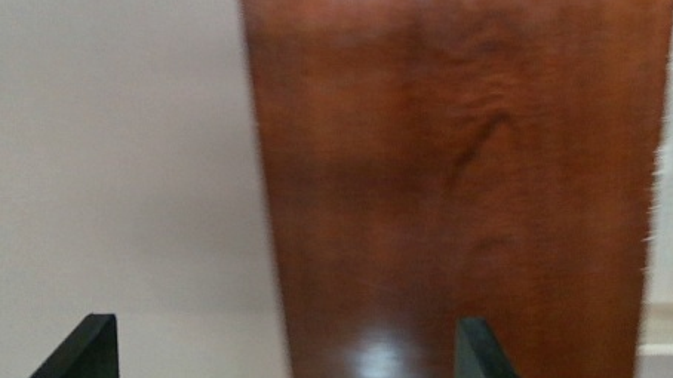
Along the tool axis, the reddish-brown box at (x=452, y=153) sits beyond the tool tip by 20.4 centimetres.
